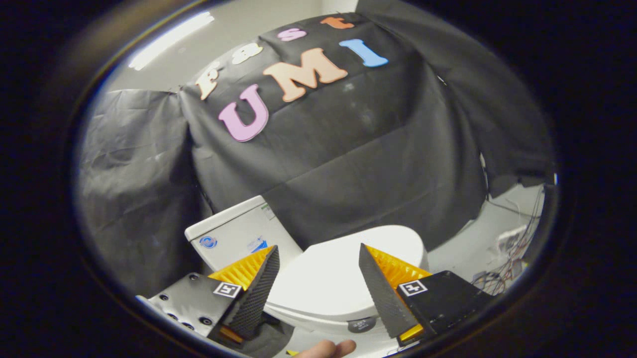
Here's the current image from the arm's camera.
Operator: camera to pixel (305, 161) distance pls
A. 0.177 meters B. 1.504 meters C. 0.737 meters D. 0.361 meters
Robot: C
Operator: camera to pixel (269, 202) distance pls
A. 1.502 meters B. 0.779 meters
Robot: B
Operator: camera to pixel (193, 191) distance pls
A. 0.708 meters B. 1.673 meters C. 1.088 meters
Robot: A
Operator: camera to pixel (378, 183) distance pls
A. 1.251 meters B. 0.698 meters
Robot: B
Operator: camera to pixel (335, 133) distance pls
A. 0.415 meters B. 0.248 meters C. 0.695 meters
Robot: C
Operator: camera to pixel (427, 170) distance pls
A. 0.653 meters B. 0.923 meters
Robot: A
